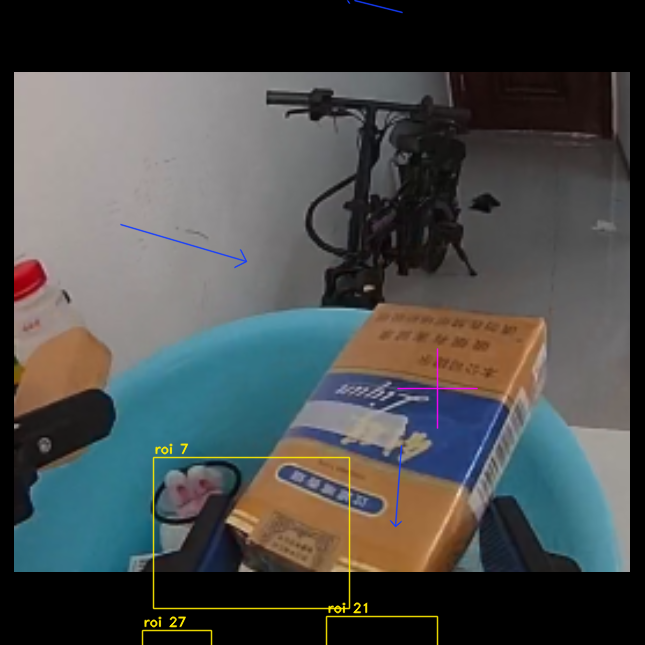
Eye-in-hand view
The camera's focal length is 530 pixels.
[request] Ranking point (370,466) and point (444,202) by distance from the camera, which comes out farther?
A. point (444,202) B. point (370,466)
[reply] A.
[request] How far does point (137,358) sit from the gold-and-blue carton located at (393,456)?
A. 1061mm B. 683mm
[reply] A.
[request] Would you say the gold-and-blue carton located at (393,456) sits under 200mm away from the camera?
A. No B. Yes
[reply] B.
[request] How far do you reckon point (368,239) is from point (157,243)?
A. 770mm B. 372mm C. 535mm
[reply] C.
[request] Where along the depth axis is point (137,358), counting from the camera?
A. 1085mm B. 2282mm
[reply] A.
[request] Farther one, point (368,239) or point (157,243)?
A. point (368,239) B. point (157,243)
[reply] A.
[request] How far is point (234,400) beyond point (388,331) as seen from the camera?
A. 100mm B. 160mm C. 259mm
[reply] B.
